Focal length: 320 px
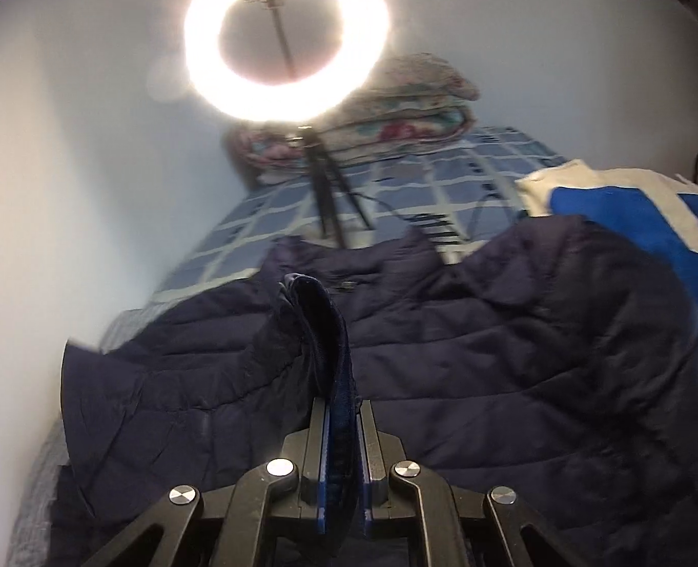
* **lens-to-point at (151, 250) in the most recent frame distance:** 0.59 meters
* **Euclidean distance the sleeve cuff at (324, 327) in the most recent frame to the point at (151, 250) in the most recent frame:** 0.64 meters
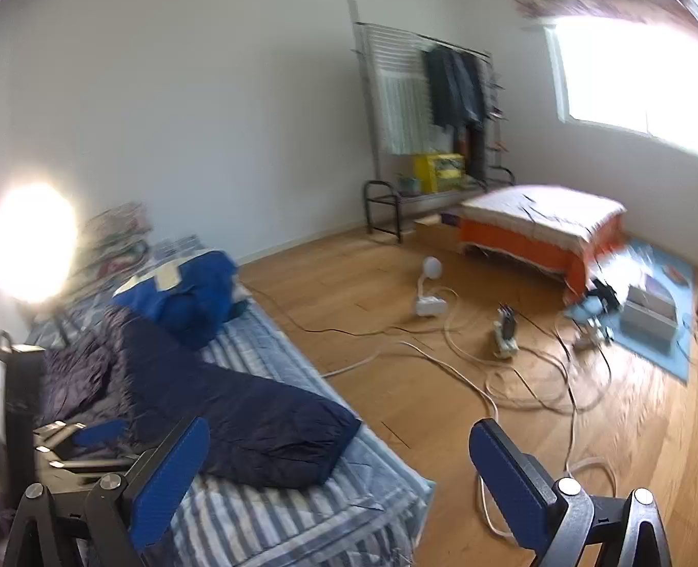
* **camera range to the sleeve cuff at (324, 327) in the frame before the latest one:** 0.12 meters
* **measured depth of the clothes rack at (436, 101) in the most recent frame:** 1.86 meters
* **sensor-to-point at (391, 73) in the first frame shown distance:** 0.73 meters
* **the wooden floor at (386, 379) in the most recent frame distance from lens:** 0.90 meters
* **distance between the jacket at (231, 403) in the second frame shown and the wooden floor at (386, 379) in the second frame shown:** 0.57 meters
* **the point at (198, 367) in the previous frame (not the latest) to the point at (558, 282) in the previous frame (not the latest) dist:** 0.33 meters
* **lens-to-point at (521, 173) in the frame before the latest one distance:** 0.55 meters
